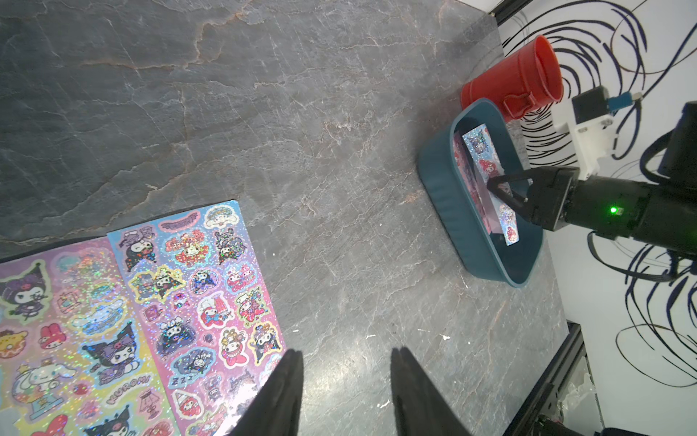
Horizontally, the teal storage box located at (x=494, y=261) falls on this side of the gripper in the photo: right
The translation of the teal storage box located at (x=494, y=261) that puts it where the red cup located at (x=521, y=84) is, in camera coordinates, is 6 cm to the right, 24 cm up and 4 cm forward.
